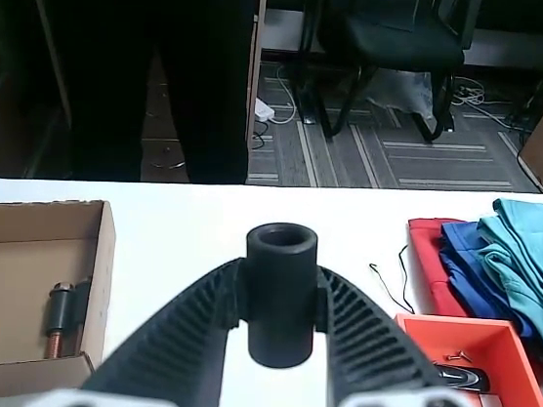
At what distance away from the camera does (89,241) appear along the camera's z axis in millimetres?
442

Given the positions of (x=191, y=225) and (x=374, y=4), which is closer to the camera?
(x=191, y=225)

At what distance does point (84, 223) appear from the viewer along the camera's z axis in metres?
0.428

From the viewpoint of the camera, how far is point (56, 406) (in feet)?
0.246

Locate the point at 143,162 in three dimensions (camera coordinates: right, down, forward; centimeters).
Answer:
(-43.2, -13.8, 151.4)

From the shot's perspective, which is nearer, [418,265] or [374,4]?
[418,265]

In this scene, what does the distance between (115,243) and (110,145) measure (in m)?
0.701

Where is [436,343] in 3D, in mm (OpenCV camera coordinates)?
(145, 123, 379)

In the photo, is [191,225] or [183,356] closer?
[183,356]

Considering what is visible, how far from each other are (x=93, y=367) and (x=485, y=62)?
263.7 cm

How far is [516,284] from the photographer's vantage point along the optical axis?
374mm

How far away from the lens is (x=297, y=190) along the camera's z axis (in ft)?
1.730

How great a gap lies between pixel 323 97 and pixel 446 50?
0.647 m

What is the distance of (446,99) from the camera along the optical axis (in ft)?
6.103

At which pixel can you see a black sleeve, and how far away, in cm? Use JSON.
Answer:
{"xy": [281, 293], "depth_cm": 12.4}

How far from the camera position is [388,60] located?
168.7cm

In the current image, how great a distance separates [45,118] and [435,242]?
5.967 ft

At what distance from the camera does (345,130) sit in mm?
2012
